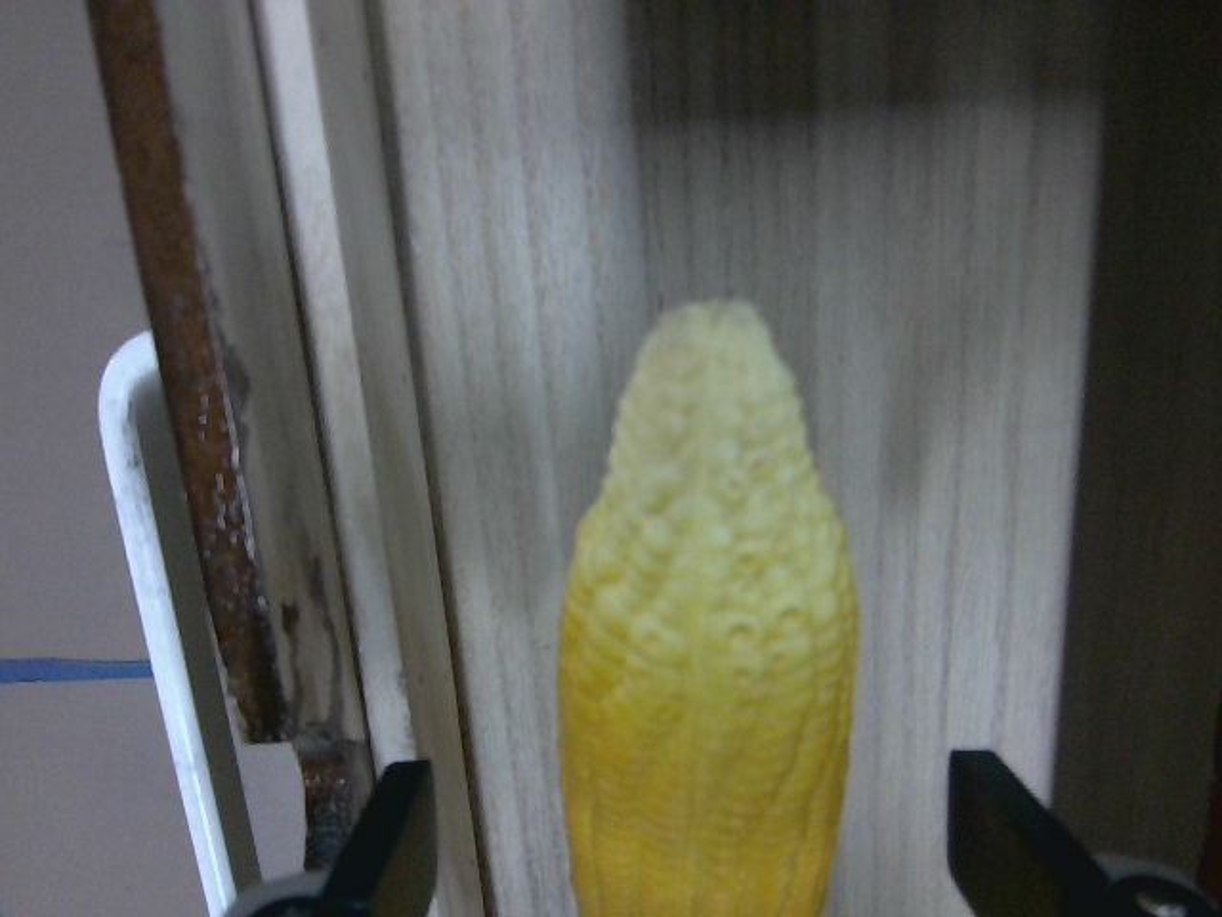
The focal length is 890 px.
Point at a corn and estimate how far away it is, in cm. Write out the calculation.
Position in the image: (711, 600)
Edge pixels: (564, 610), (856, 610)
Size in the image = 856 − 564 = 292 px
Actual size ≈ 5.1 cm
Distance from the camera = focal length × actual size / size in the image = 890 × 5.1 / 292 = 15.5 cm
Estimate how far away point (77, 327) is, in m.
0.32
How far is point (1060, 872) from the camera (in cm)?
10.9
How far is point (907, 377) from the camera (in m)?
0.20
